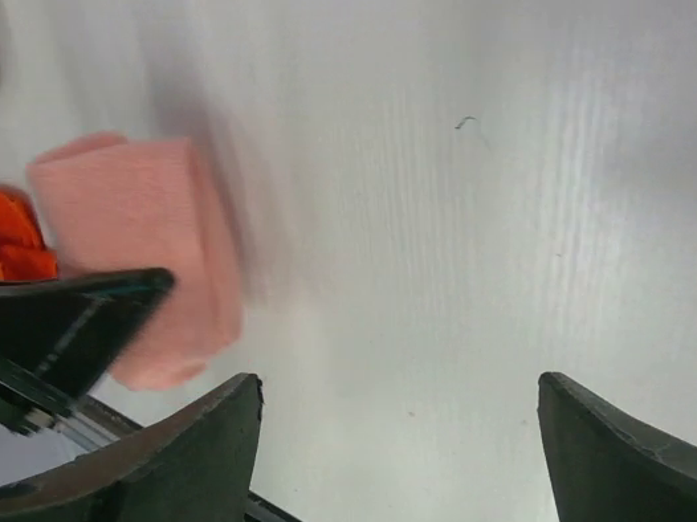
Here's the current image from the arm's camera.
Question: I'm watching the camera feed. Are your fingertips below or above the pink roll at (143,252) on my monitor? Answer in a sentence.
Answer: The fingertips appear below the pink roll at (143,252) in the image.

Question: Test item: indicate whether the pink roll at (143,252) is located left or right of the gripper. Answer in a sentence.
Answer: Compared with the jaws, the pink roll at (143,252) is off to the left.

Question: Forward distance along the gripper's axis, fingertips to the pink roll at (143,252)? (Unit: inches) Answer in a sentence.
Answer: Ignoring sideways offset, the pink roll at (143,252) is ahead of the fingertips along the approach axis by 5.2in.

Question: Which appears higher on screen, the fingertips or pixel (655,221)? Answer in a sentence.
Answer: In the picture, pixel (655,221) appears higher than the fingertips.

